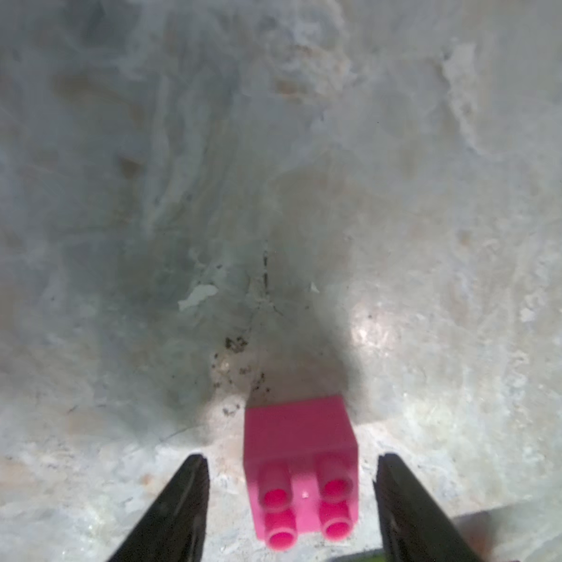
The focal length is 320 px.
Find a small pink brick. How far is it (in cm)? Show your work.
Pixel: (300, 467)
Endpoints: (246, 482), (357, 465)
Size in the image = sqrt((357 - 246)**2 + (482 - 465)**2) = 112 px
True size ~ 3.3 cm
Depth = focal length * true size / size in the image = 320 * 3.3 / 112 = 9.4 cm
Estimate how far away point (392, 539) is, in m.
0.083
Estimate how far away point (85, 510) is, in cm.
11.2
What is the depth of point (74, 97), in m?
0.069
